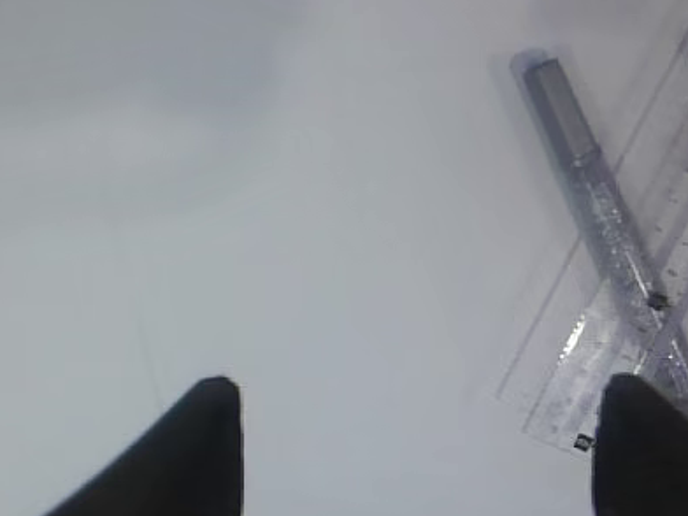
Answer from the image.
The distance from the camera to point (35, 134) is 25.6 cm.
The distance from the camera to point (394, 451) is 28.2 cm.
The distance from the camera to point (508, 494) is 28.7 cm.
